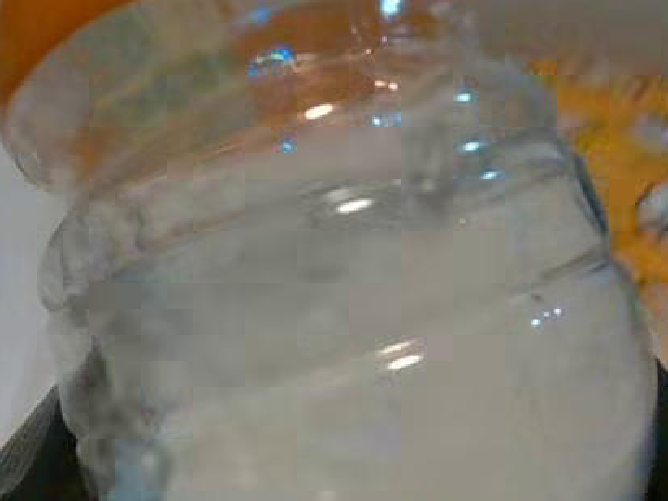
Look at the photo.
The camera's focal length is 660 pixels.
farthest of the surface at (2, 386) and the surface at (46, 431): surface at (2, 386)
3D distance between the surface at (2, 386) and the surface at (46, 431) (centimetres): 26.0
distance from the surface at (21, 490) to the surface at (49, 472) (centimetres): 0.3
range to the surface at (49, 472) (centimetres): 6.5
the surface at (21, 490) depth (from camera) (centimetres): 6.3
